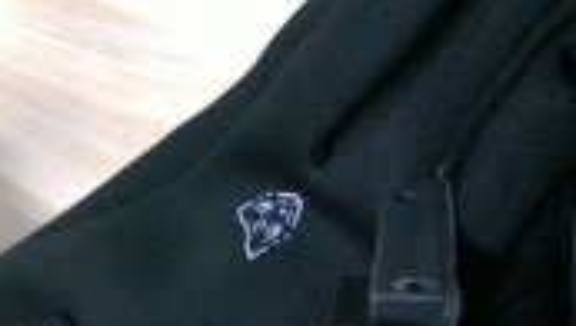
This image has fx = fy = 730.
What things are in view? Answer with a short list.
Dark fabric item, white printed mark, black gripper part, pale wood-look surface
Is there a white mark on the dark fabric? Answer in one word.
Yes
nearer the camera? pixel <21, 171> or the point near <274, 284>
point near <274, 284>
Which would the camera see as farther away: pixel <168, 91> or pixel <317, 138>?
pixel <168, 91>
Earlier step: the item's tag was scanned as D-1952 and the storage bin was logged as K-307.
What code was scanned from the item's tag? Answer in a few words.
D-1952
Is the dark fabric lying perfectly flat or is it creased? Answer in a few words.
Creased, with folds
